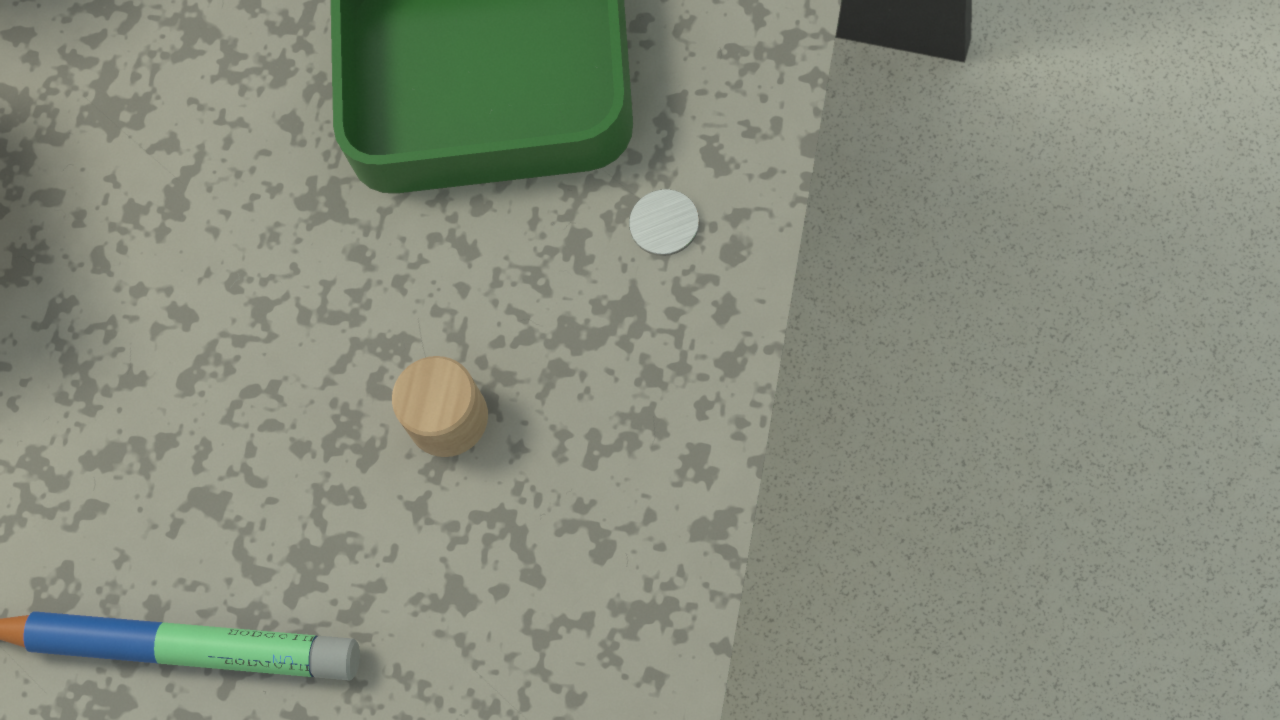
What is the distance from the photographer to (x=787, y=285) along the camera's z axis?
0.769 meters

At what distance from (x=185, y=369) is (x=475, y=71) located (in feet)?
0.482

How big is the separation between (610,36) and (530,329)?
0.345ft

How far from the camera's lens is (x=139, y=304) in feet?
2.617

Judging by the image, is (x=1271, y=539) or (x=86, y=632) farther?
(x=1271, y=539)

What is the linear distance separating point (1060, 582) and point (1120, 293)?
0.686 ft

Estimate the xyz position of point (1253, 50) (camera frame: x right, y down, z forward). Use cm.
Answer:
(43.4, -21.9, 160.5)

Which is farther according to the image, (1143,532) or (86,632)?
(1143,532)

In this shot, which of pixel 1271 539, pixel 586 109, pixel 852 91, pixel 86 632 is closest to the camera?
pixel 86 632

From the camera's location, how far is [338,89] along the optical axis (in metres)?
0.789

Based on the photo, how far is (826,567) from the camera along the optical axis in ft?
4.972

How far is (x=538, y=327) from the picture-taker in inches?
30.52

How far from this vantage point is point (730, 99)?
796mm

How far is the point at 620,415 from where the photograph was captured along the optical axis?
2.495ft

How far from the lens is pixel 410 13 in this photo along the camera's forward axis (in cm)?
82.1

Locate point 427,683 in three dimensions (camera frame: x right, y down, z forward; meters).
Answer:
(-0.069, 0.105, 0.737)

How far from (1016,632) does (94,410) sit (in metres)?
0.839
